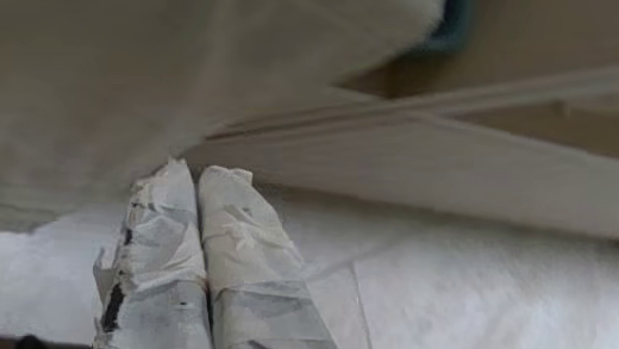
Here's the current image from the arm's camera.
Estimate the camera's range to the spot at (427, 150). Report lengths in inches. Maybe 20.6 inches.
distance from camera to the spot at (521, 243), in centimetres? I'd say 111.9 centimetres.
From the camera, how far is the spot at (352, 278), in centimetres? Around 93.7 centimetres.
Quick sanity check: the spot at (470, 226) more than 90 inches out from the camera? No.
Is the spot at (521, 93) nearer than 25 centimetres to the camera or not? No.
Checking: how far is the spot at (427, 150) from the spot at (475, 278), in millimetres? Roughly 579 millimetres in a straight line.
